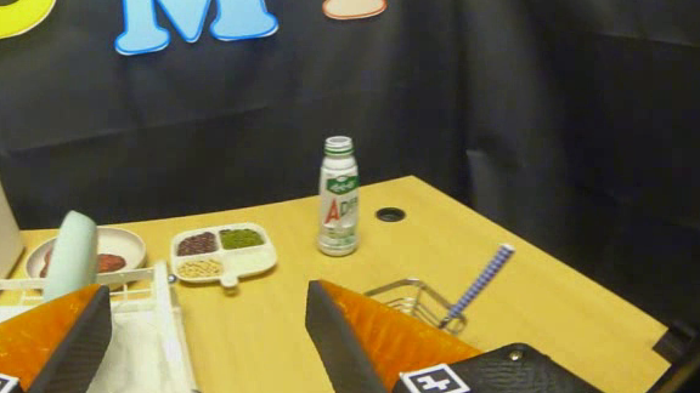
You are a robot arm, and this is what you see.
Could you work out the distance between the surface at (x=449, y=11) and the surface at (x=523, y=134), in millimetres? Leave out the unit. -> 423
distance from the surface at (x=26, y=189) to the surface at (x=399, y=16), in millimetres? Leave out the unit. -> 999
In the actual world, the surface at (x=220, y=80) is how far from the surface at (x=474, y=319), in millimetres? Leave out the unit. -> 682
